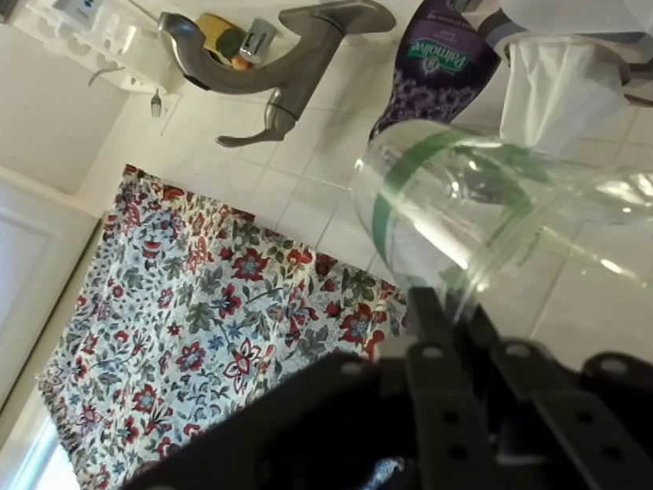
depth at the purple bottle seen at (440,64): 58.2 cm
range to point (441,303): 15.0 cm
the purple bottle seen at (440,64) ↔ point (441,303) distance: 48.2 cm
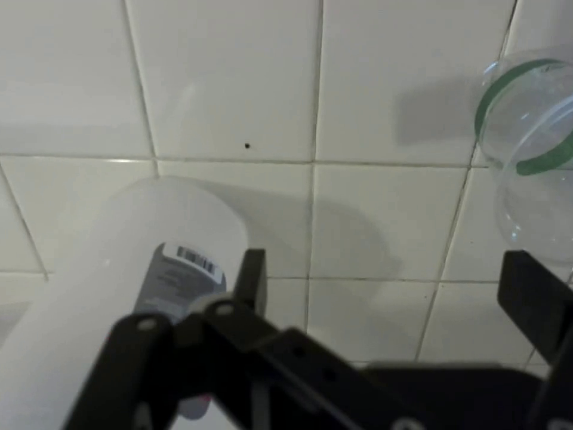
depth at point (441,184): 31.6 cm
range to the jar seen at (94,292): 23.0 cm
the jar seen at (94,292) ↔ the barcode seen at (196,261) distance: 5.6 cm
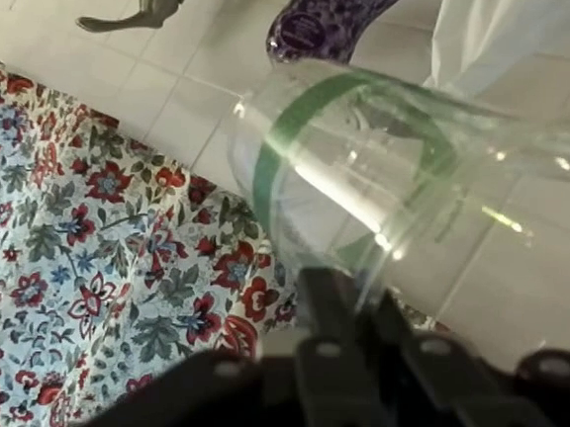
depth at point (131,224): 71.9 cm
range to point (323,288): 15.3 cm
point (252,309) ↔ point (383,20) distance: 32.9 cm
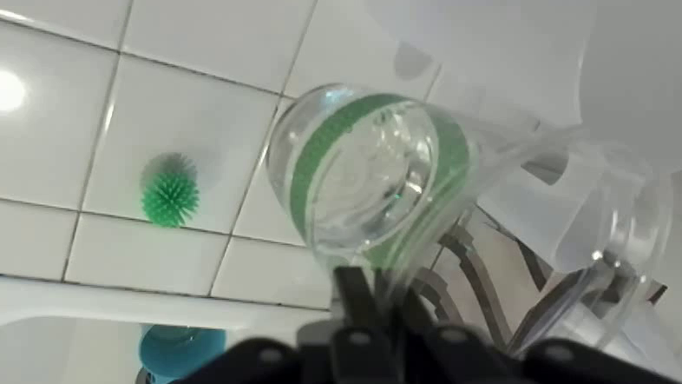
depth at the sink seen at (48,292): 42.5 cm
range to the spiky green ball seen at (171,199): 40.3 cm
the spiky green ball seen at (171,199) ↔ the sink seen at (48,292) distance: 11.9 cm
